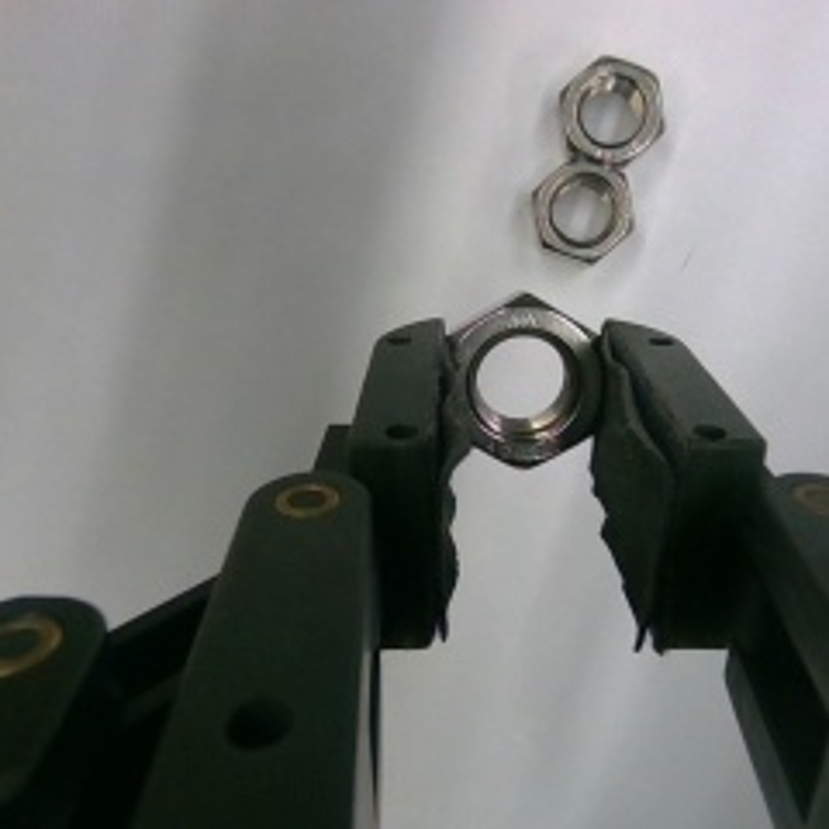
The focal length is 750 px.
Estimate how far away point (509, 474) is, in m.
0.19
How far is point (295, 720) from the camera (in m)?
0.05
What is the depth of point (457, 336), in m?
0.11
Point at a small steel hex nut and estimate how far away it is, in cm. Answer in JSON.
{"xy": [582, 174], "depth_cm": 16.5}
